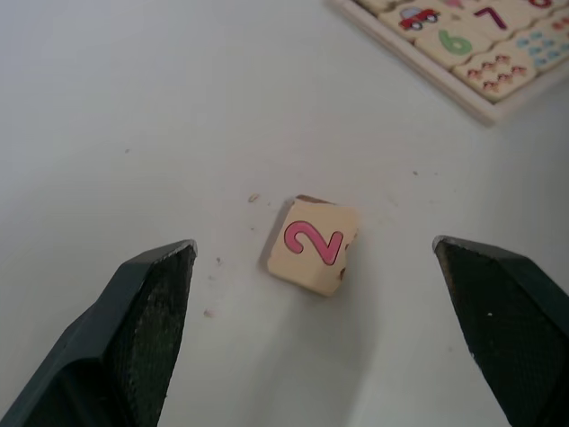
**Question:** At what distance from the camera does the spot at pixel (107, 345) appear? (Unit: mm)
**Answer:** 55

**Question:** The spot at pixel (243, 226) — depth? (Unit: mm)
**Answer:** 140

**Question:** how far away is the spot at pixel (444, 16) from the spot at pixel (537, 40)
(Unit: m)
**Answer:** 0.05

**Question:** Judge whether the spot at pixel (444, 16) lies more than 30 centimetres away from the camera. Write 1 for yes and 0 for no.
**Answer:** 0

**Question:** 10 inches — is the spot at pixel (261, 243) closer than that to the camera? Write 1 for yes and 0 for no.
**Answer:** 1

